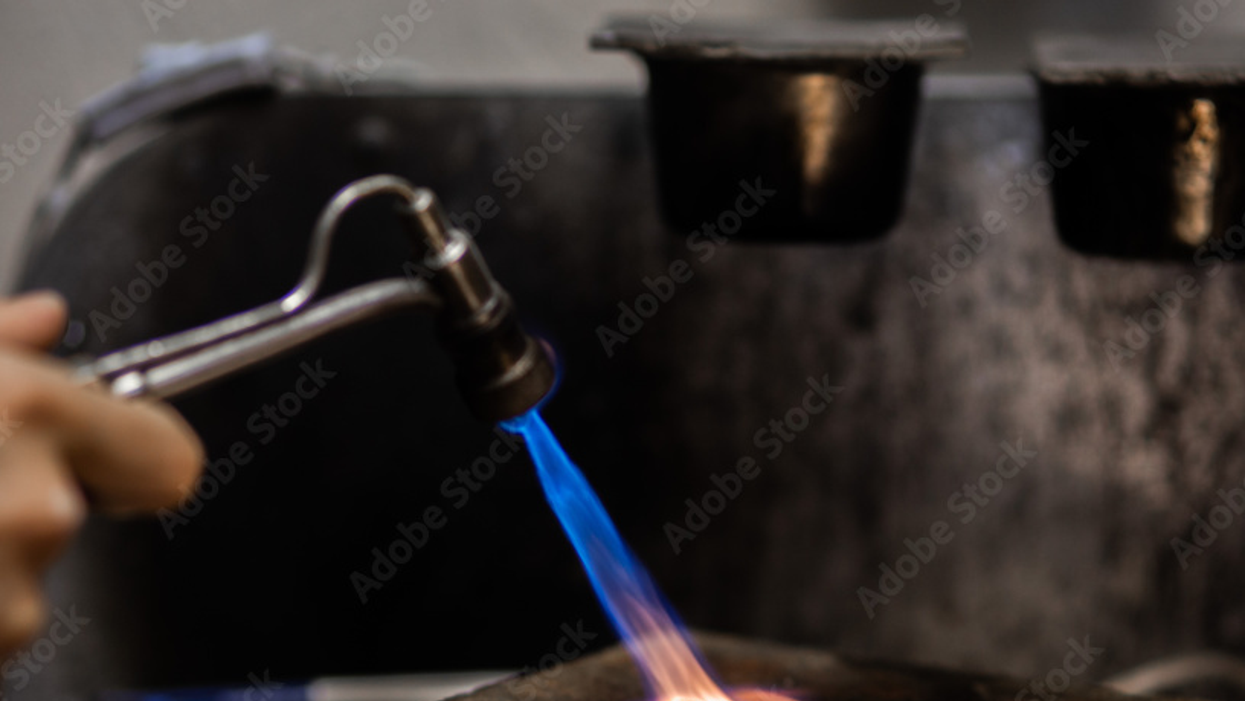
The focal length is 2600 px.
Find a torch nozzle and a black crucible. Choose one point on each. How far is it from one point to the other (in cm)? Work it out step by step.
Torch nozzle: pixel (478, 319), depth: about 65.7 cm
Black crucible: pixel (783, 119), depth: about 74.8 cm
Gap in the image plane: about 10.6 cm
Depth gap = 74.8 - 65.7 = 9.1 cm
Straight-line distance = sqrt(gap in the image plane^2 + depth gap^2) = sqrt(10.6^2 + 9.1^2) = 14.0 cm
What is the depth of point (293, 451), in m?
0.889
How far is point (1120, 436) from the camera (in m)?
0.887
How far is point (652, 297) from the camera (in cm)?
89.6
